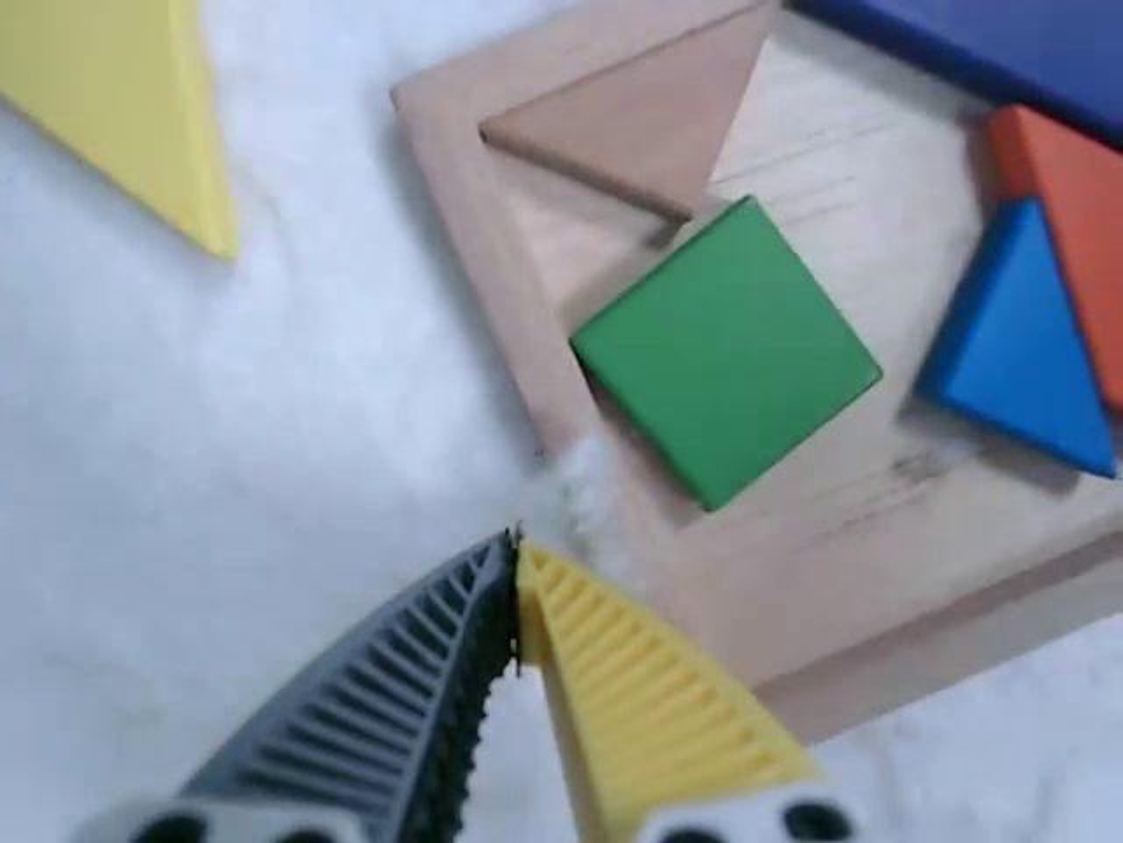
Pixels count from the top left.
The real-world width of the green square is close to 0.036 metres.
The scene depth at the tan triangle is 0.122 metres.
The straight-line distance between the green square at column 729, row 348 and the tan triangle at column 641, row 123 is 0.037 metres.
The scene depth at the green square is 0.123 metres.
